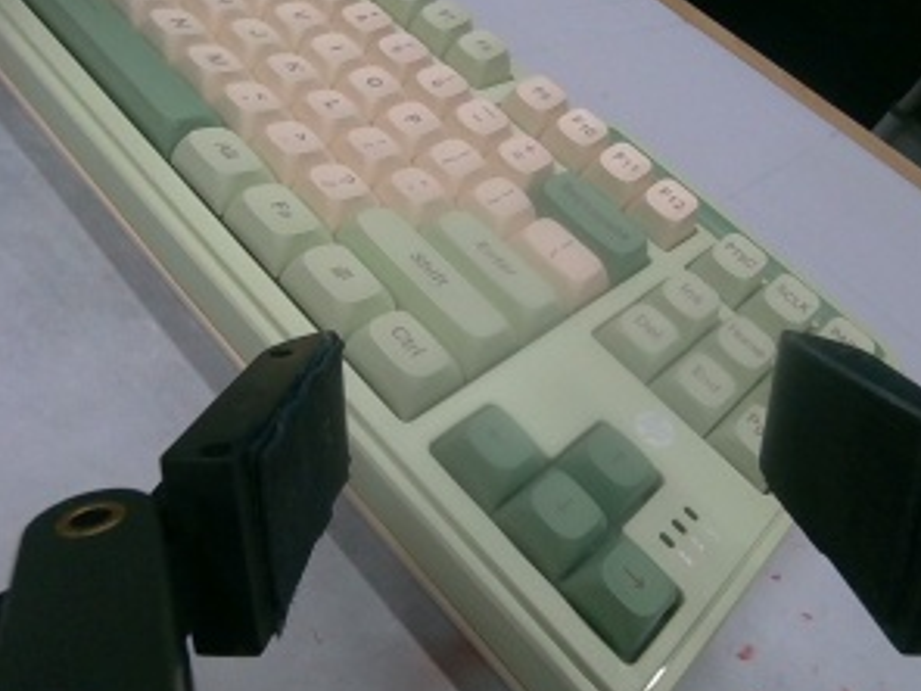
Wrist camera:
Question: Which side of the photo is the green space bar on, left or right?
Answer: left

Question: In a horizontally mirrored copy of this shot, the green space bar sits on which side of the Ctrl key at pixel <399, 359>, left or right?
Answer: right

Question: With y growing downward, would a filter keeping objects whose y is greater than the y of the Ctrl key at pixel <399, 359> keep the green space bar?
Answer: no

